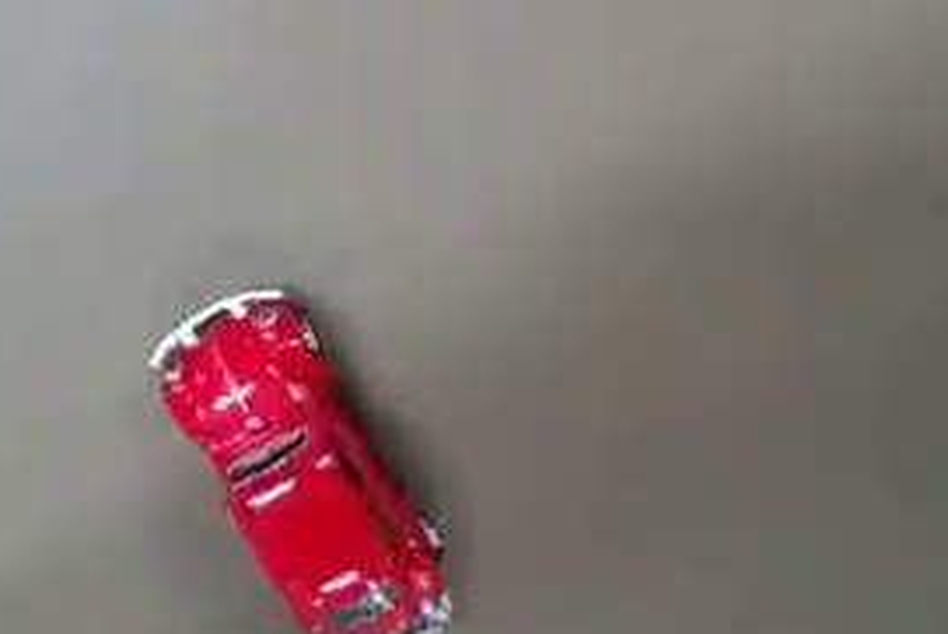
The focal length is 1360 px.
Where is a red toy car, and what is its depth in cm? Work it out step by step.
Location: (341, 537)
Edge pixels: (234, 522), (366, 443)
Apparent size = sqrt((366 - 234)^2 + (522 - 443)^2) = 154 px
True size ≈ 4.3 cm
Depth = focal length * true size / apparent size = 1360 * 4.3 / 154 = 38.0 cm
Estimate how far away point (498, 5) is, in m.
0.39
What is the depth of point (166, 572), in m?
0.42
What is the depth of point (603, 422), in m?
0.41
